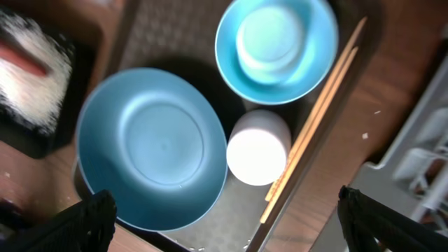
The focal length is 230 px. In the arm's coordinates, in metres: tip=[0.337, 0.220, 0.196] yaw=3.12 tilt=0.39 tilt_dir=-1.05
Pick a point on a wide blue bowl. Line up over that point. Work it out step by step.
Wide blue bowl: pixel (151, 146)
Going straight down, the gripper lands at: (249, 150)
Gap right in the image ≈ -0.146 m
Gap up in the image ≈ -0.019 m
Image right, in the arm's axes = (cos(yaw), sin(yaw)) = (cos(3.12), sin(3.12)) = (-1.000, 0.022)
Image up, in the arm's axes = (-sin(yaw), cos(yaw)) = (-0.022, -1.000)
Move = gap right × image right + gap up × image up = -0.146 × (-1.000, 0.022) + (-0.019) × (-0.022, -1.000) = (0.146, 0.016) m
New position = tip + move = (0.337, 0.220) + (0.146, 0.016) = (0.483, 0.236) m
Length of the move = √(0.146² + 0.016²) = 0.147 m
Lined up already (within 0.02 m)? 0.147 ≥ 0.02, so no
